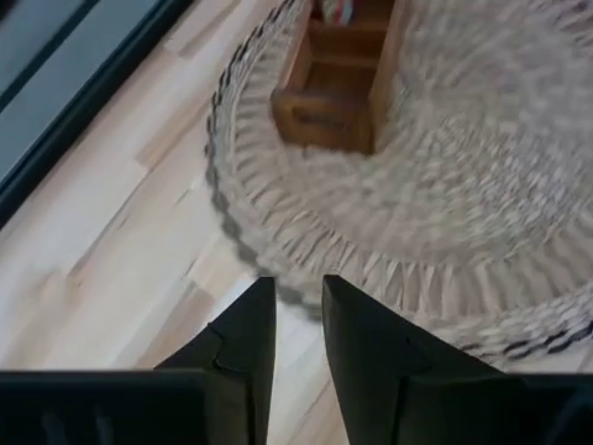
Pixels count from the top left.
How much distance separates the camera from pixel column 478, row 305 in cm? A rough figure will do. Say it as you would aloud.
twenty-eight centimetres
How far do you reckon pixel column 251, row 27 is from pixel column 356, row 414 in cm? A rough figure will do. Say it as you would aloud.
forty centimetres
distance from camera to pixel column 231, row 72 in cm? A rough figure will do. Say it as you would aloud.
thirty-eight centimetres
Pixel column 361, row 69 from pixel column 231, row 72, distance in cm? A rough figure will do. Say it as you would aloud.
twelve centimetres
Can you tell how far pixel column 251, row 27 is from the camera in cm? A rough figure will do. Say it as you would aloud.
forty centimetres
